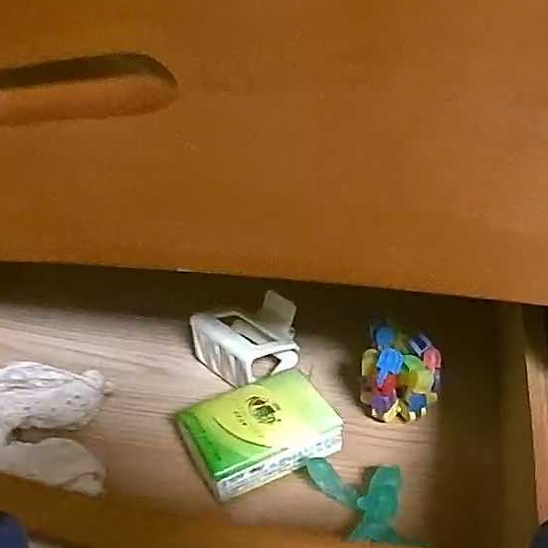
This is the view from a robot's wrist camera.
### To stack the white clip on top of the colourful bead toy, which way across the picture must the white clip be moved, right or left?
right

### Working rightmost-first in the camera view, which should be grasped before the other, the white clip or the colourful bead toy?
the colourful bead toy

